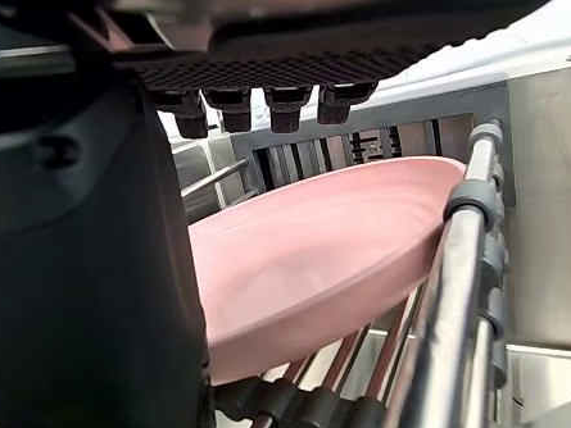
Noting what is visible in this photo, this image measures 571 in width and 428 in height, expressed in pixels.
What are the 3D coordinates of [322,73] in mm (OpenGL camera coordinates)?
(7, 29, -78)

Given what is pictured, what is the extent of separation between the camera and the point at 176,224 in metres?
0.066

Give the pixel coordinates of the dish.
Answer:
(331, 247)

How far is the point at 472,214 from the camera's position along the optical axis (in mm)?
110

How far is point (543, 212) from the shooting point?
0.856 feet

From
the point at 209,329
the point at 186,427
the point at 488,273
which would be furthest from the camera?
the point at 209,329

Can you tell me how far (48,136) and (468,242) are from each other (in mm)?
90

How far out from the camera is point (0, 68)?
50 mm

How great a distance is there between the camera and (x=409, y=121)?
0.277 m

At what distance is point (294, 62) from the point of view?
0.234 ft

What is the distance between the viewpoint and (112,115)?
0.052 metres

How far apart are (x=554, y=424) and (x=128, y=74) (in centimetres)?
30.9

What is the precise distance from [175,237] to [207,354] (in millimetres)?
30

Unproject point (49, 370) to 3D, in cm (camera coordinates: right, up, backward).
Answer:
(-3.1, -2.1, -5.0)

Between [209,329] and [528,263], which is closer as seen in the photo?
[209,329]

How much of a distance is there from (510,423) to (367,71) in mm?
276

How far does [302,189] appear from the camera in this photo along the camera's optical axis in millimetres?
268

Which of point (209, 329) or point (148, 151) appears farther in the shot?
point (209, 329)
